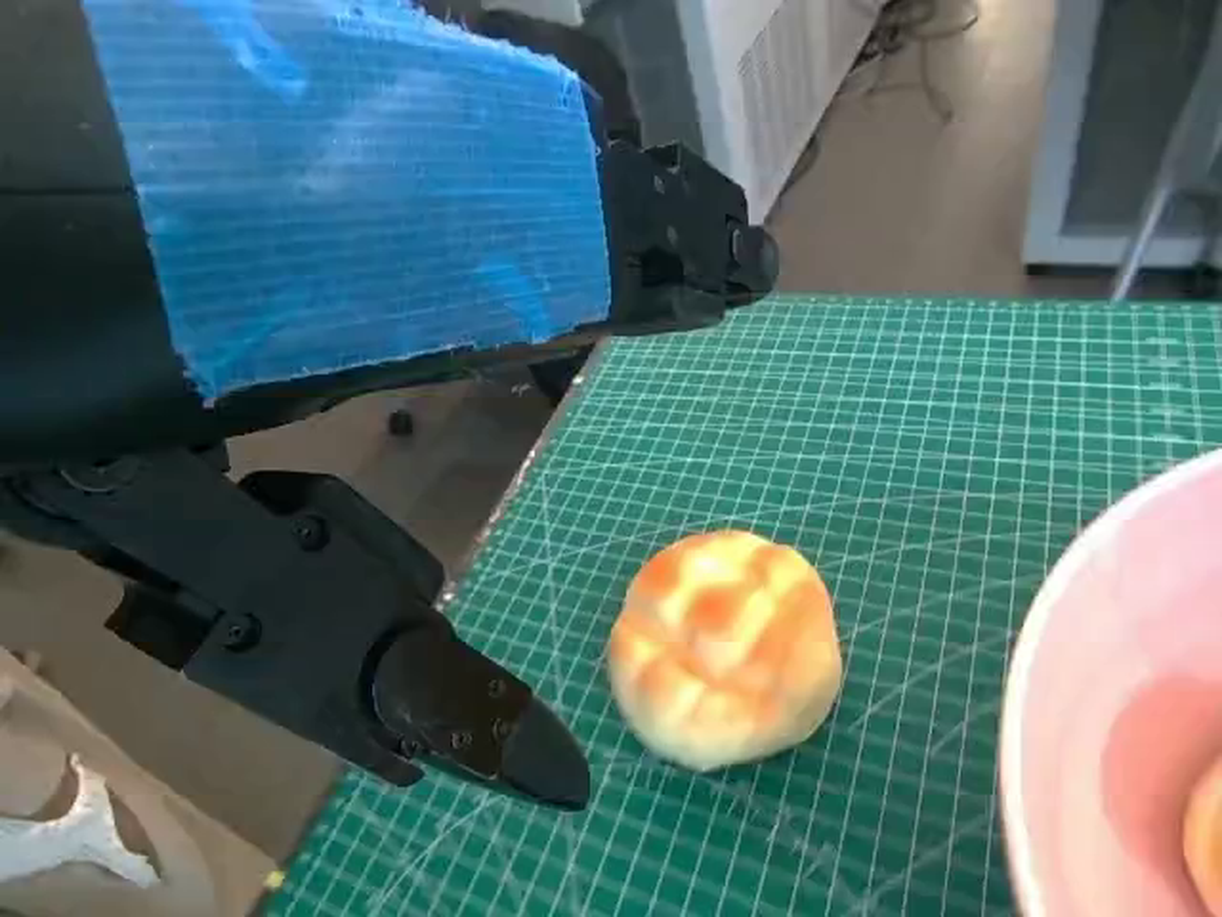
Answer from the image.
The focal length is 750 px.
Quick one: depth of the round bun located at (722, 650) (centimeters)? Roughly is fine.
Its depth is about 23 centimeters.

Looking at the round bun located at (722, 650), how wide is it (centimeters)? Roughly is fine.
I'd say 7 centimeters.

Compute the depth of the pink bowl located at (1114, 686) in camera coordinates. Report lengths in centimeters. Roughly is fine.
Looks like 18 centimeters.

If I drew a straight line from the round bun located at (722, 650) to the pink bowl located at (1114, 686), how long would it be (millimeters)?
About 99 millimeters, straight-line.

